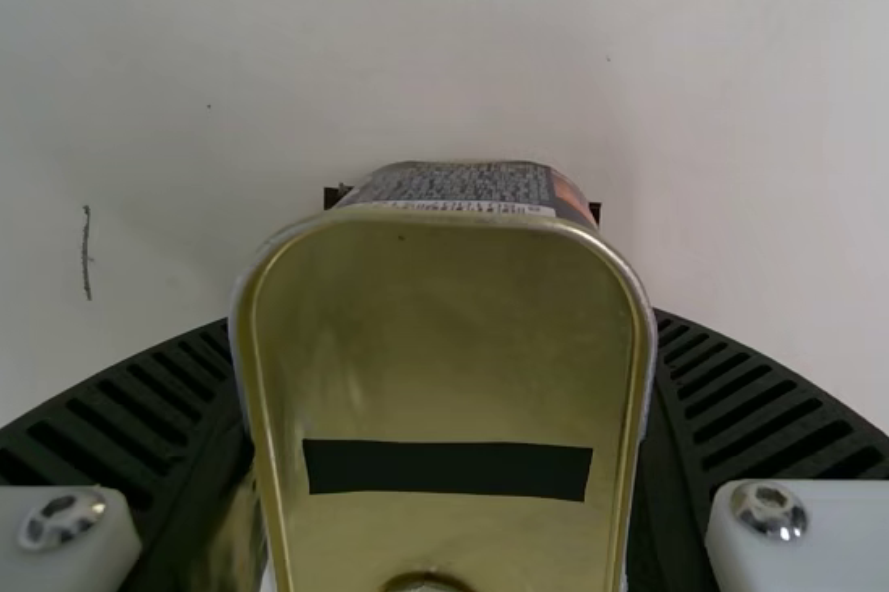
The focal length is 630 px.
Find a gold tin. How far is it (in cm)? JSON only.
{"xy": [475, 340], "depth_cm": 9.0}
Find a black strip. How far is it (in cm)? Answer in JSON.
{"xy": [342, 465], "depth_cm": 9.5}
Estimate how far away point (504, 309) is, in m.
0.088
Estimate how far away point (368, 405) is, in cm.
9.2
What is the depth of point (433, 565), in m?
0.100
